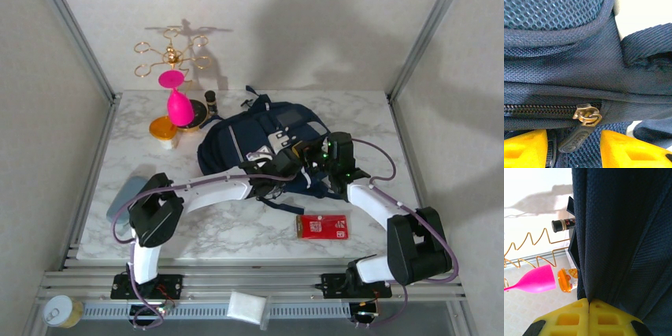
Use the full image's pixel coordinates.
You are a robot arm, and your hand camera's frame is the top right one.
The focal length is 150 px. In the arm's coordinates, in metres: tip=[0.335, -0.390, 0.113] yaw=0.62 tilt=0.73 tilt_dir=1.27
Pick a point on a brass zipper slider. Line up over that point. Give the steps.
Brass zipper slider: at (586, 114)
Where the gripper would land: (572, 136)
Offset right in the image ≈ 0.005 m
Offset up in the image ≈ 0.015 m
Image right, in the arm's axes = (cos(yaw), sin(yaw)) = (cos(0.62), sin(0.62)) = (0.814, 0.581)
Image up, in the arm's axes = (-sin(yaw), cos(yaw)) = (-0.581, 0.814)
Move = offset right * image right + offset up * image up = 0.005 * (0.814, 0.581) + 0.015 * (-0.581, 0.814) = (-0.005, 0.015) m
Goal = tip + move = (0.335, -0.390) + (-0.005, 0.015) = (0.330, -0.375) m
Length of the move = sqrt((-0.005)^2 + 0.015^2) = 0.016 m
Lined up to begin with (within 0.02 m)? 0.016 < 0.02, so yes
